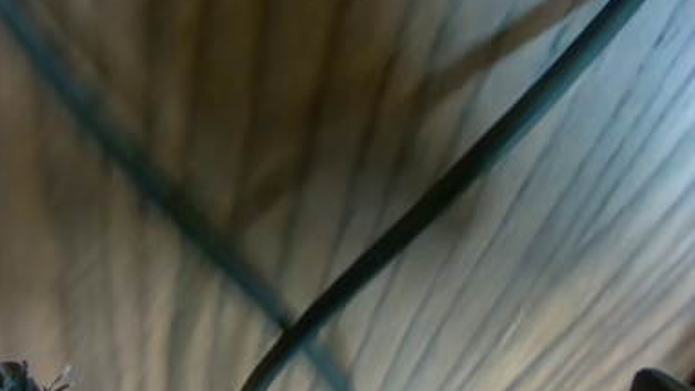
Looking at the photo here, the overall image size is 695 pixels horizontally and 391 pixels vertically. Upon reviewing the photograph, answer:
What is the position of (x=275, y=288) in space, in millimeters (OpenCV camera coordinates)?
(-15, 19, 121)

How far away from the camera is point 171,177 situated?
4.04 inches

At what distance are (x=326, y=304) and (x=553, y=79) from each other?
0.063 meters

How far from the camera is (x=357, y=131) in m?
0.100

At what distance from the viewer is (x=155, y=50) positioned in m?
0.088

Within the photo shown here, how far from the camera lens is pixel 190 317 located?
0.124m

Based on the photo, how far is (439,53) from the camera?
9.3cm

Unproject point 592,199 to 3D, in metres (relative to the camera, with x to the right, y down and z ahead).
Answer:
(0.047, 0.001, 0.115)

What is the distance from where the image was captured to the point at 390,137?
10.2 cm

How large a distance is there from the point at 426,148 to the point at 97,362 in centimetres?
8.7

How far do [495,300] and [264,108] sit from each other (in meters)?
0.068

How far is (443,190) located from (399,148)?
13 mm

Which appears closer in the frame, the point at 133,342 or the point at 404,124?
the point at 404,124

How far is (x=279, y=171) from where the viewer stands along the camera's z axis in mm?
104

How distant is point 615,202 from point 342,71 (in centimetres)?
6.1

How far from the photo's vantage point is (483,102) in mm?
99

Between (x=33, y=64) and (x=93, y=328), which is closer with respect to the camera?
(x=33, y=64)

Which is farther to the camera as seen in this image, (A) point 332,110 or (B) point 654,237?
(B) point 654,237

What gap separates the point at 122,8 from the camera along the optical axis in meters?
0.084

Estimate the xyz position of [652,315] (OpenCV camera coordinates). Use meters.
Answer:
(0.071, 0.028, 0.138)

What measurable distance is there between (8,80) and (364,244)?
0.222 ft
